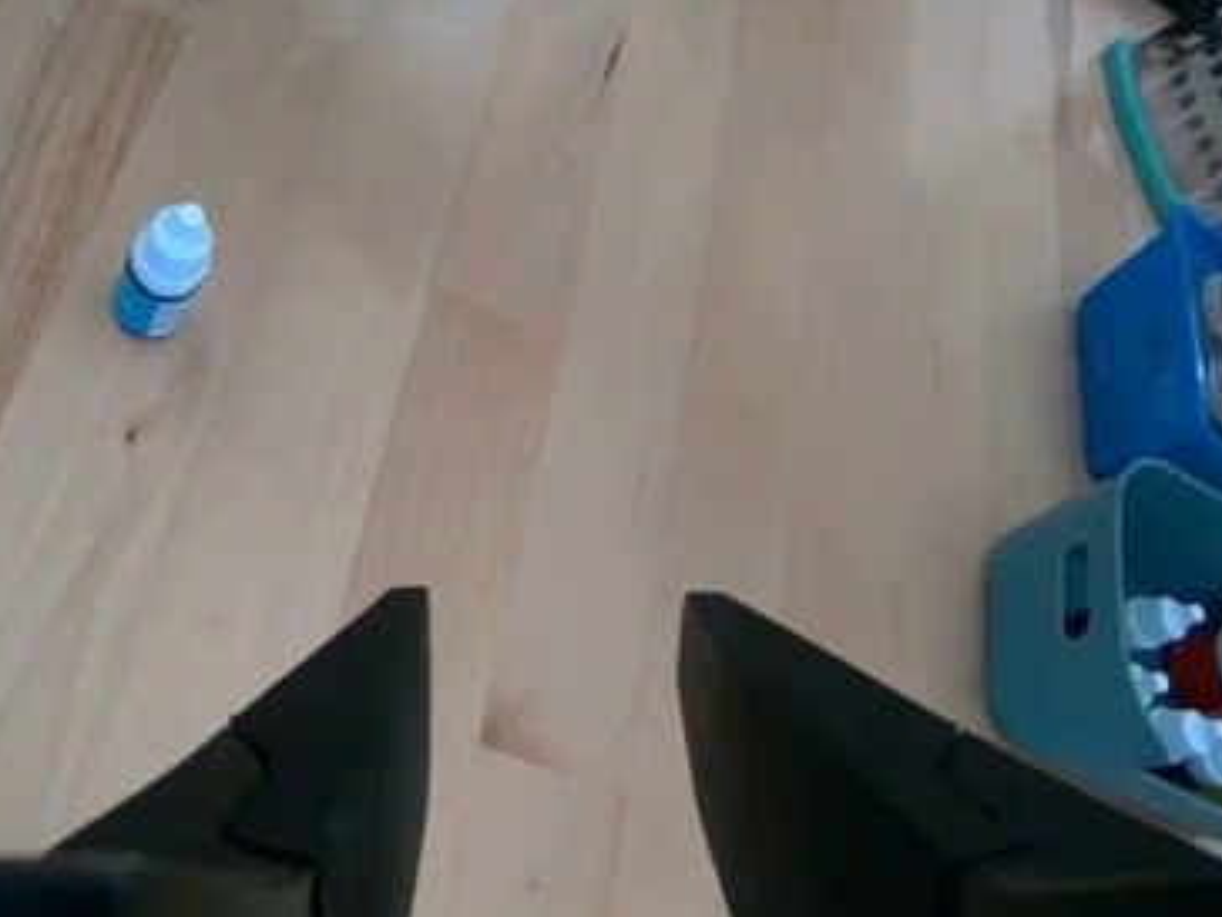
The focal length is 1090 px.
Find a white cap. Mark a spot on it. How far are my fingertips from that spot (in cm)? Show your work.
Where the fingertips would meet: at (571, 638), depth ~ 10.9 cm
White cap: at (176, 243), depth ~ 25.3 cm
Forward = object depth - fingertip depth = 25.3 - 10.9 = 14.4 cm
Right of the fingertips ~ -7.8 cm
Down from the fingertips ~ -6.7 cm
Distance = sqrt(forward**2 + right**2 + down**2) = sqrt(14.4**2 + (-7.8)**2 + (-6.7)**2) = 17.7 cm
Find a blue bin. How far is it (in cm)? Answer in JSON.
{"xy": [1136, 320], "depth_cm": 44.7}
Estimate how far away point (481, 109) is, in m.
0.36
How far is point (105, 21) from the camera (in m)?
0.31
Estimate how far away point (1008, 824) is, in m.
0.06
